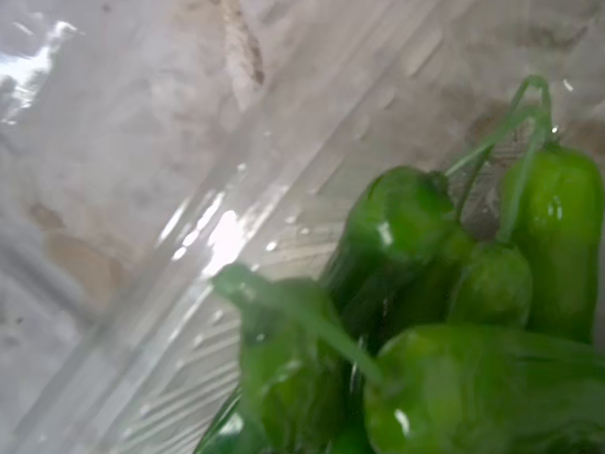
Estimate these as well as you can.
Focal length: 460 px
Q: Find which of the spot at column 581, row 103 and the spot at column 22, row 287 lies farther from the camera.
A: the spot at column 22, row 287
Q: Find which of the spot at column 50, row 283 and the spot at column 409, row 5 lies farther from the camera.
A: the spot at column 50, row 283
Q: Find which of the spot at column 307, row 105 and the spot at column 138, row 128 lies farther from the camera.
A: the spot at column 138, row 128
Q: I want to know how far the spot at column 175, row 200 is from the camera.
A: 15.0 cm
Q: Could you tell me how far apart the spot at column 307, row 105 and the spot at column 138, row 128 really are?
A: 5.2 cm
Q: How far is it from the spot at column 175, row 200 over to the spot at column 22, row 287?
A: 6.0 cm
